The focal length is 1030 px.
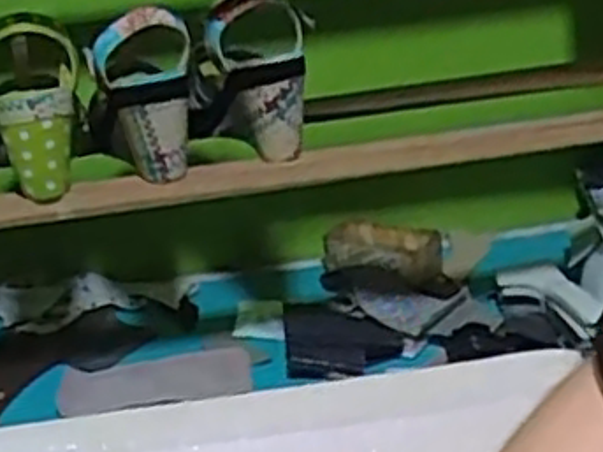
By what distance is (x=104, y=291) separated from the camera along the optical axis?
1143 millimetres

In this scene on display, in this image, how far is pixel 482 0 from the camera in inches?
45.82

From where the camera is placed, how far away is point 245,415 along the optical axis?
72.2 centimetres

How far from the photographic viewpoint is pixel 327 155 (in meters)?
0.861

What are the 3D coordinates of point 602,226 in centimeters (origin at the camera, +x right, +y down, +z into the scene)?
(30.0, 0.0, 106.7)

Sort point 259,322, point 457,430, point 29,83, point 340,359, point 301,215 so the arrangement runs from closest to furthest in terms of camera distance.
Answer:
point 457,430
point 29,83
point 340,359
point 259,322
point 301,215

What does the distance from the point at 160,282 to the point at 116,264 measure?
61 millimetres

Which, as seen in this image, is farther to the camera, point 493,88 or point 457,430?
point 493,88

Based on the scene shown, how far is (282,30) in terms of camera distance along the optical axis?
3.416 ft

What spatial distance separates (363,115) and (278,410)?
0.389 metres

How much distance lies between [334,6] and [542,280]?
0.357m

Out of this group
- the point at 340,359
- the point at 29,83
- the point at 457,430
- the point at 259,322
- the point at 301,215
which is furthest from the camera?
the point at 301,215

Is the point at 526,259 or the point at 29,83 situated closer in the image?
the point at 29,83

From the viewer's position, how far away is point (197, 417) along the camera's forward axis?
72.1cm

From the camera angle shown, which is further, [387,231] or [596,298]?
[387,231]

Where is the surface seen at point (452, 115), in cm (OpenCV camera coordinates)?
(14.7, -10.8, 102.5)

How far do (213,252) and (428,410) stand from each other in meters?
0.519

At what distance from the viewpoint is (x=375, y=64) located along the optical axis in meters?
1.095

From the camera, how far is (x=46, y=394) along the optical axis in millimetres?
988

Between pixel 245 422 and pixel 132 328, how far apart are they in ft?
1.333

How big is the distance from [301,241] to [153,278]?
0.597 ft

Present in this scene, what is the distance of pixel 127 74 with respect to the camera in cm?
93.8

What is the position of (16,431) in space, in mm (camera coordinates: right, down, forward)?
(-199, 144, 706)
